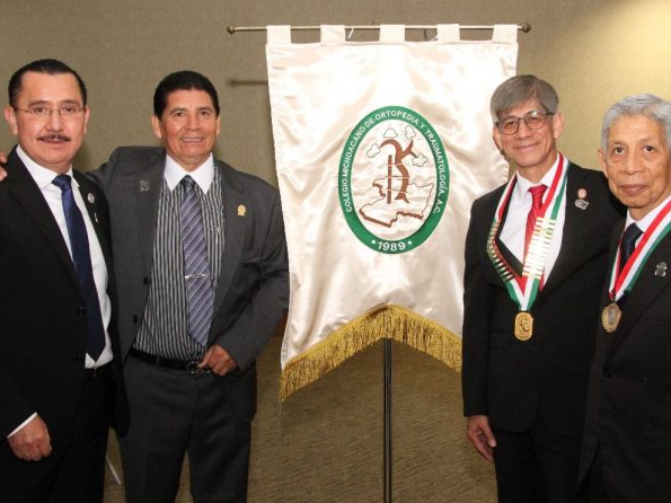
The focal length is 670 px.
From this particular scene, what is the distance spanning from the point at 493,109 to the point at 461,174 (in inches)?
20.4

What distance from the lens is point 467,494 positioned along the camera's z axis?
11.2 feet

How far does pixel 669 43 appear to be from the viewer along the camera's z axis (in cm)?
603

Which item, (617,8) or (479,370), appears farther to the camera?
(617,8)

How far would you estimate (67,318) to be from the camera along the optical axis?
6.56ft

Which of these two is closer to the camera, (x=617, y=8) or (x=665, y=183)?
(x=665, y=183)

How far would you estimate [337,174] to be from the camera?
270 cm

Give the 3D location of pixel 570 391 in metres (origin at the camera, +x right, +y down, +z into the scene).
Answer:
(0.72, 0.43, 2.05)

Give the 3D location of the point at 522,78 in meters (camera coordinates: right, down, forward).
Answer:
(0.60, -0.56, 2.14)

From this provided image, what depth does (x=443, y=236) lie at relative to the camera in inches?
106

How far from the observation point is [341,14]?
613cm

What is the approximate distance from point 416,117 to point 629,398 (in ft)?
4.65

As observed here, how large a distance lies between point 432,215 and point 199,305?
0.99m

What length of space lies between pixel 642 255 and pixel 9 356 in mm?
1740

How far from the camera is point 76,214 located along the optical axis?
2.08 m

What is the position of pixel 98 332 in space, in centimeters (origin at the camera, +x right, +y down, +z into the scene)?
(-75, 25, 213)

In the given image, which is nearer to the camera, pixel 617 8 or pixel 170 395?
pixel 170 395

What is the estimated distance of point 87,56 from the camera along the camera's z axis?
626 centimetres

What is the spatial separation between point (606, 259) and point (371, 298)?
3.26 feet

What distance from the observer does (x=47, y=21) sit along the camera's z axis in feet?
20.7

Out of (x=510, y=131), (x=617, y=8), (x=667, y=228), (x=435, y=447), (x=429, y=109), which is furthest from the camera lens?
(x=617, y=8)

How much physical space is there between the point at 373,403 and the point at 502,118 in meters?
2.98

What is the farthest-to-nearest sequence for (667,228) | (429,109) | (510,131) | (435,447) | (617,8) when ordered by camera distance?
(617,8)
(435,447)
(429,109)
(510,131)
(667,228)
